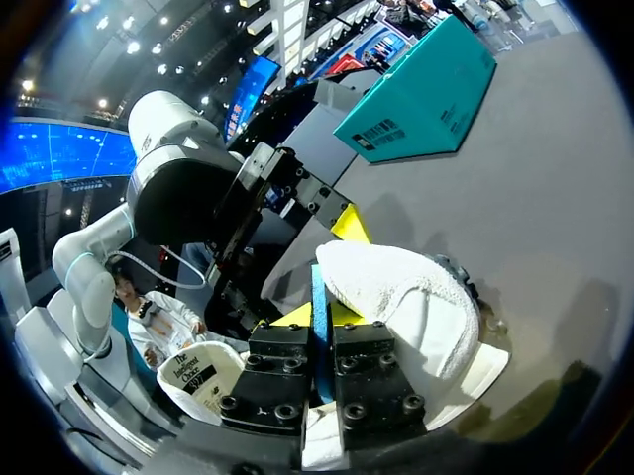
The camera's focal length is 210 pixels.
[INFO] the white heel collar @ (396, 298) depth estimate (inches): 3
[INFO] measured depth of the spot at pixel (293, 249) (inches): 31
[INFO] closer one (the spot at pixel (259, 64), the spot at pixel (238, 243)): spot at pixel (238, 243)
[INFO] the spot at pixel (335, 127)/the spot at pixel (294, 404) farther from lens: spot at pixel (335, 127)
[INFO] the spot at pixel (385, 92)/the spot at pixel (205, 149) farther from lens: spot at pixel (385, 92)
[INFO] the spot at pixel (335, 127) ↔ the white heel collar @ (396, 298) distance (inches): 102
